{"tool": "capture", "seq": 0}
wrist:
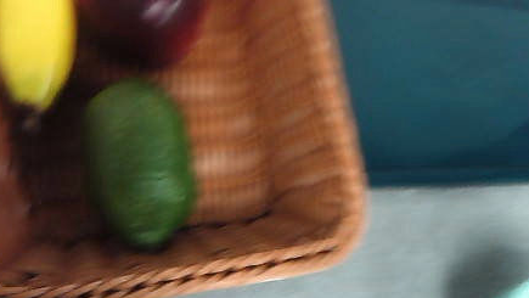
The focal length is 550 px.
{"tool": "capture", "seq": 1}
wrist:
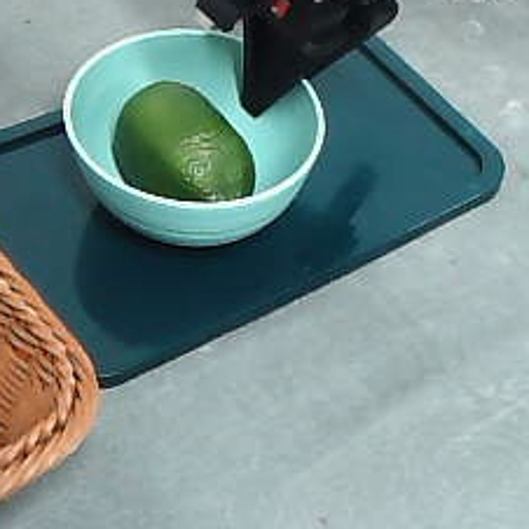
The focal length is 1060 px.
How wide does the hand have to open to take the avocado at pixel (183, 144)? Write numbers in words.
six centimetres
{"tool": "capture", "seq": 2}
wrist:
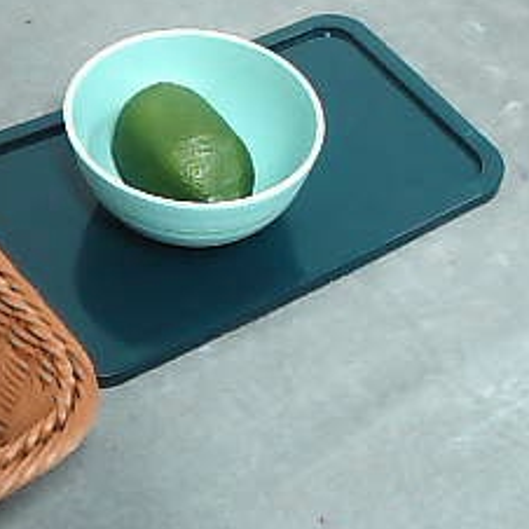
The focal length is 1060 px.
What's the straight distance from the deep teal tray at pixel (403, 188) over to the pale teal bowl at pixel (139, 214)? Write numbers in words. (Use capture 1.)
fifteen centimetres
